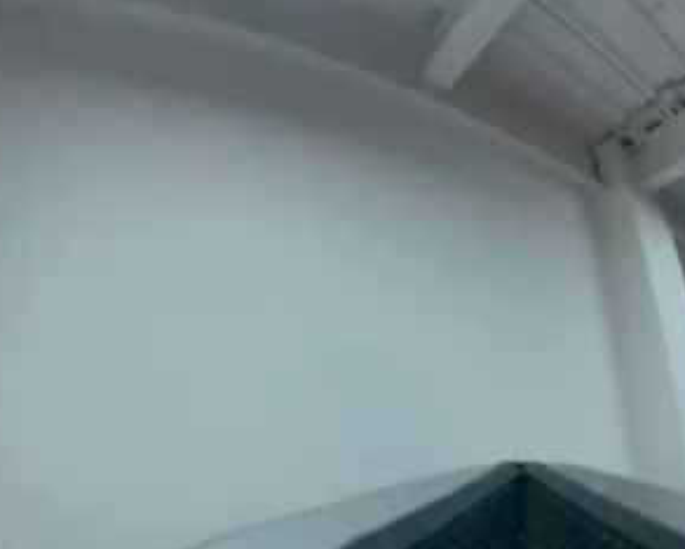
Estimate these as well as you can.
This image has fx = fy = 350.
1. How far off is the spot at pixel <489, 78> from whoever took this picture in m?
Its depth is about 1.56 meters.
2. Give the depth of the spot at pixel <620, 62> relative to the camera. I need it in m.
I'd say 1.25 meters.
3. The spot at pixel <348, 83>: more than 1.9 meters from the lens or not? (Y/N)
N
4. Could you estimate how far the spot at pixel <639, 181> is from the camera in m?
The camera is 1.56 meters from the spot at pixel <639, 181>.
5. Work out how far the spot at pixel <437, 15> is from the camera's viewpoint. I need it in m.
About 1.33 meters.
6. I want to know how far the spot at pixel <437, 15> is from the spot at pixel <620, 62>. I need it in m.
Somewhere around 0.96 meters.
